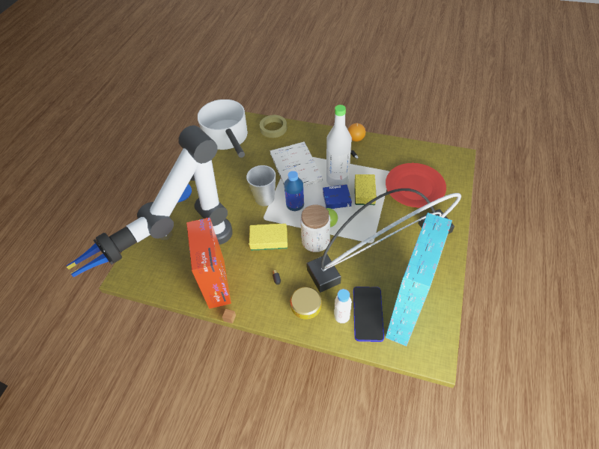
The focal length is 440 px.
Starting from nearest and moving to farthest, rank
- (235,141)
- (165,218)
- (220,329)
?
(165,218) → (235,141) → (220,329)

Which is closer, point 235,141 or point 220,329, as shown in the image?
point 235,141

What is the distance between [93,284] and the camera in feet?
6.571

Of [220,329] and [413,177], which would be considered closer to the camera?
[413,177]

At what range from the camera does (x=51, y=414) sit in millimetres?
1672

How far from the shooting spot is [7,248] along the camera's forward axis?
84.47 inches

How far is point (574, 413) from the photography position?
1.599 m

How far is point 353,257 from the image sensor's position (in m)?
1.324

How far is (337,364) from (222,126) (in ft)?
3.357

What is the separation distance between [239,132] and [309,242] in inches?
21.48

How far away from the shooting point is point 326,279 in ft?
4.044

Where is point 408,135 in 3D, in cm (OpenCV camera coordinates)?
(61.6, -50.6, 250.6)

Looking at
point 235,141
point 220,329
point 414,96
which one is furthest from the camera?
point 414,96

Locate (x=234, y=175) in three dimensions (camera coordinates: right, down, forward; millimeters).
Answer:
(-226, -171, 1544)

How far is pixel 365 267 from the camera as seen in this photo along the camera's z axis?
1301 millimetres

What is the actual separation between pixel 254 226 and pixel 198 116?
514 millimetres

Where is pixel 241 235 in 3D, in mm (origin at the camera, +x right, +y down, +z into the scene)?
(-182, 34, 1389)

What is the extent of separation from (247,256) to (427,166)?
2.236 feet

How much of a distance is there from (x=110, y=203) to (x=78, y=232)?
0.700ft

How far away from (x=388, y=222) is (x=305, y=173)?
33.5cm

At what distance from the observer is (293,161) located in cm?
155.2

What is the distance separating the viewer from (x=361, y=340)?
3.811 feet
